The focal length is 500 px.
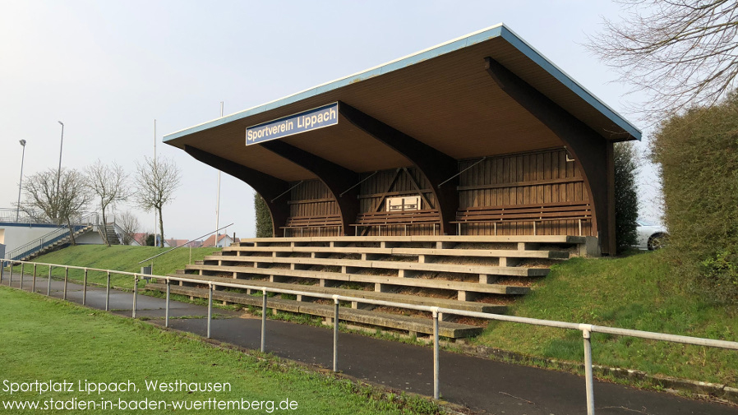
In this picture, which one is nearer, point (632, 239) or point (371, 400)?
point (371, 400)

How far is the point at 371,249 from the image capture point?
12820 mm

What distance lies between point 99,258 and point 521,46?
28.0 metres

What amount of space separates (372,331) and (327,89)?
583 centimetres

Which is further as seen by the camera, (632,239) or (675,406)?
(632,239)

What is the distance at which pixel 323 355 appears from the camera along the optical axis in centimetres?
717

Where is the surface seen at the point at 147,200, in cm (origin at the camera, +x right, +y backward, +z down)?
(-1441, -3241, -43)

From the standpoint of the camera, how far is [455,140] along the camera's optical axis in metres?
13.7

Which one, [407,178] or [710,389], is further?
[407,178]

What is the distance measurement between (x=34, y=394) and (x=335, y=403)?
288 cm

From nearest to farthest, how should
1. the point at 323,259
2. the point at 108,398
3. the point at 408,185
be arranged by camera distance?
the point at 108,398 → the point at 323,259 → the point at 408,185

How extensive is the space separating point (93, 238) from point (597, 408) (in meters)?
45.0

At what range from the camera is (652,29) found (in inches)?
306

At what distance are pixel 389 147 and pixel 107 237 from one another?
3263cm

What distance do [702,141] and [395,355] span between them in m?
5.44

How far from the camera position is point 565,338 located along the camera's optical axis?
716 cm

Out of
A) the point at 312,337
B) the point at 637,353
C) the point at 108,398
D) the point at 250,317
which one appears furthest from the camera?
the point at 250,317

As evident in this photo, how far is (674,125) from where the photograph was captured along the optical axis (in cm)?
806

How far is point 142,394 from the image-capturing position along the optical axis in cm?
488

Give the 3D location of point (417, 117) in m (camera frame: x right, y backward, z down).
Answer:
(1.22, -12.62, -2.27)

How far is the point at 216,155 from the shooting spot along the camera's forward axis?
18953 mm

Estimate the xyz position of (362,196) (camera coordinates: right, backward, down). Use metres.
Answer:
(-0.26, -18.44, -0.40)

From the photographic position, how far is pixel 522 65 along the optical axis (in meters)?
9.28
